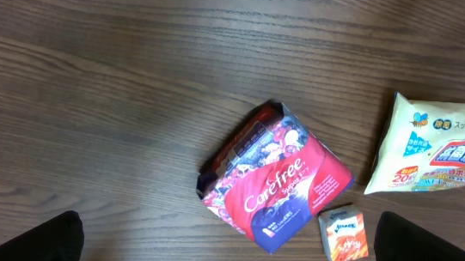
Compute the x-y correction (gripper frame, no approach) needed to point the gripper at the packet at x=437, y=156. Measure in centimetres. Right 24.8cm, down 9.8cm
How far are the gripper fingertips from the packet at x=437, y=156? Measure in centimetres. Around 33.5cm
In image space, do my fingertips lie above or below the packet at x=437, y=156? Below
